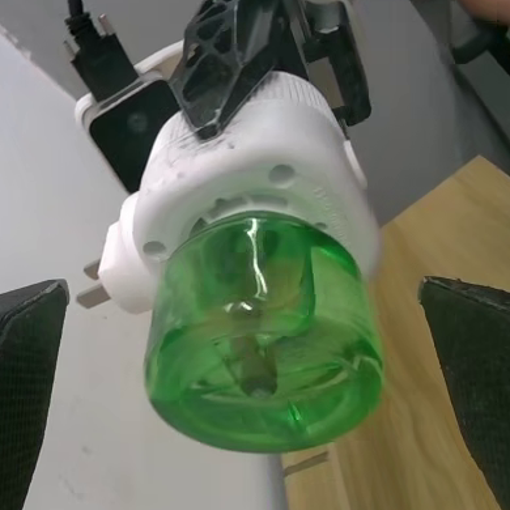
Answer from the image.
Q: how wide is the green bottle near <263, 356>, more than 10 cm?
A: no
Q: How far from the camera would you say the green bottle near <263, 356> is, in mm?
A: 92 mm
